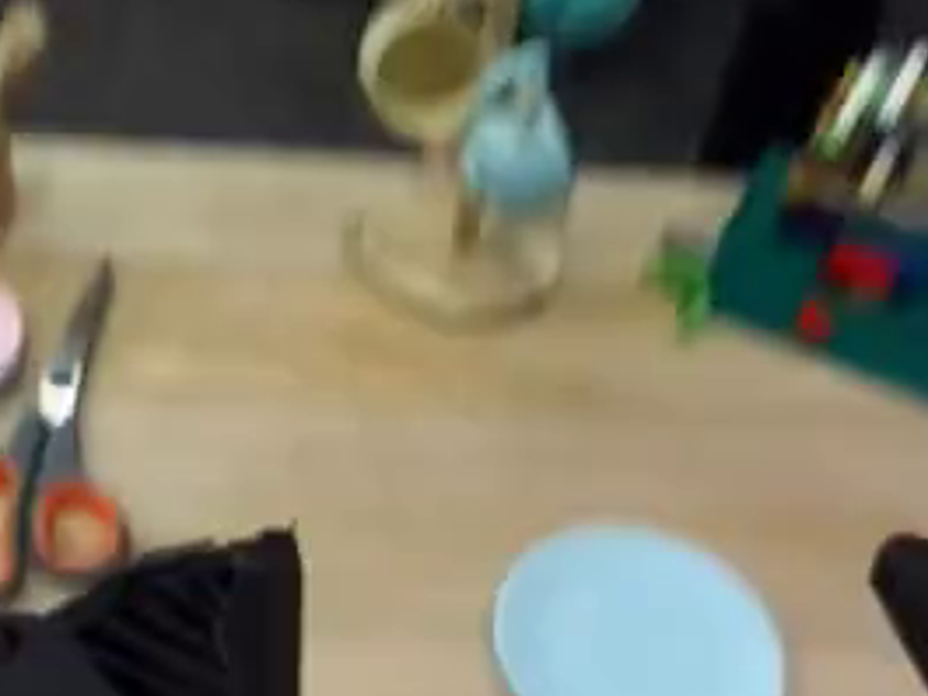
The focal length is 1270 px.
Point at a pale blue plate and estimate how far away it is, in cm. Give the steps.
Location: (635, 634)
Edges: (495, 652), (782, 652)
Size in pixels = 782 - 495 = 287 px
Actual size ≈ 11.4 cm
Depth = focal length · actual size / size in pixels = 1270 · 11.4 / 287 = 50.4 cm
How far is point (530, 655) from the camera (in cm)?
50.2
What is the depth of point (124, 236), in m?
0.654
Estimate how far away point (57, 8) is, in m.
2.397
